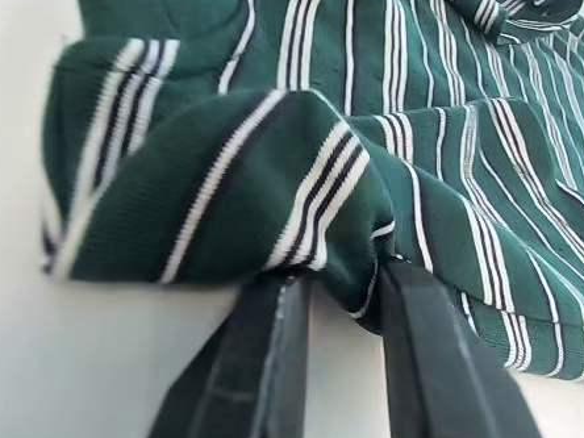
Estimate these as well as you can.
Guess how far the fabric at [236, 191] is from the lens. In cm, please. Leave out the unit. 7.7
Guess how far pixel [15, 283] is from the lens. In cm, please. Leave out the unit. 7.6
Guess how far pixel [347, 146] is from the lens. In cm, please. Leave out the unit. 8.5
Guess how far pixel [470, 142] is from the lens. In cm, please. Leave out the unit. 15.2
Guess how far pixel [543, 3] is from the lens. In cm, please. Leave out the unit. 22.7
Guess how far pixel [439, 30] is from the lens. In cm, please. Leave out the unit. 19.9
